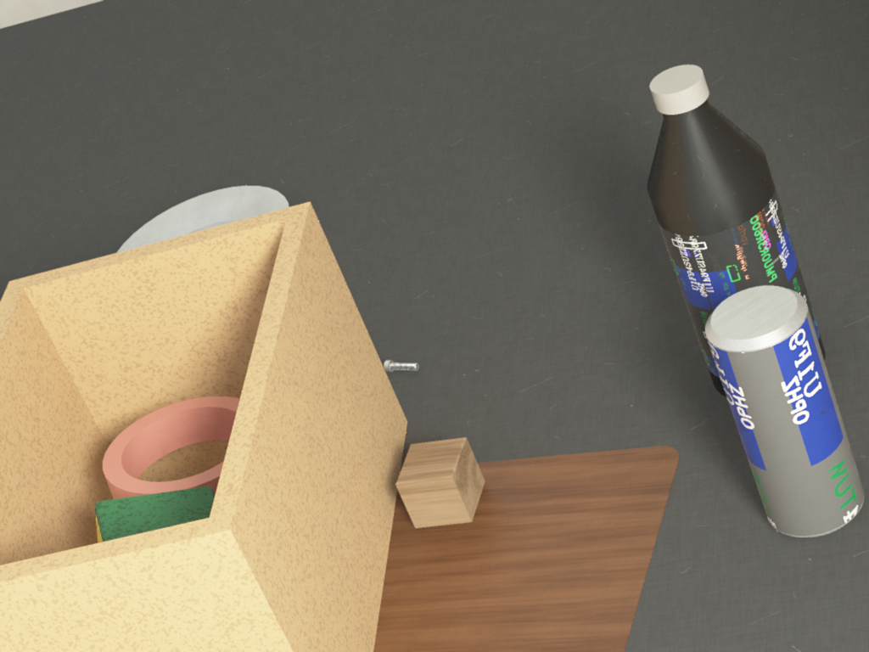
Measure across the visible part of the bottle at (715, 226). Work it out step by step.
Actual size ~ 6.7 cm
Edge pixels: (665, 244), (780, 205)
Size in pixels = sqrt((780 - 665)**2 + (244 - 205)**2) = 121 px
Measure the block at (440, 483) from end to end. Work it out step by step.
Actual size ~ 4.9 cm
Edge pixels: (435, 442), (445, 524)
Size in pixels = sqrt((445 - 435)**2 + (524 - 442)**2) = 83 px
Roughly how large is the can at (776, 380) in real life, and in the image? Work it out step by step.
Actual size ~ 13.9 cm
Edge pixels: (746, 290), (827, 533)
Size in pixels = sqrt((827 - 746)**2 + (533 - 290)**2) = 256 px
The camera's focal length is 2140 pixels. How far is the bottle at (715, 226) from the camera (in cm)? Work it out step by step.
Distance from the camera = focal length * actual size / size in pixels = 2140 * 6.7 / 121 = 118.5 cm
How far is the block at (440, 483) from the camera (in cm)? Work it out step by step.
Distance from the camera = focal length * actual size / size in pixels = 2140 * 4.9 / 83 = 126.3 cm
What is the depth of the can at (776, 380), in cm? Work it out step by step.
Distance from the camera = focal length * actual size / size in pixels = 2140 * 13.9 / 256 = 116.2 cm
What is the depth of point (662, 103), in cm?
116.6
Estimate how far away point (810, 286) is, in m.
1.32
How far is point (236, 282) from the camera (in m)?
1.29
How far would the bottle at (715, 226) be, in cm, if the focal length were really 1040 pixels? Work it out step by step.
Distance from the camera = focal length * actual size / size in pixels = 1040 * 6.7 / 121 = 57.6 cm
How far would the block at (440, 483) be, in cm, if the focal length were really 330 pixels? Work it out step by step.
Distance from the camera = focal length * actual size / size in pixels = 330 * 4.9 / 83 = 19.5 cm
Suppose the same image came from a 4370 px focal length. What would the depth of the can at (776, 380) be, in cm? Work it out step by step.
Distance from the camera = focal length * actual size / size in pixels = 4370 * 13.9 / 256 = 237.3 cm
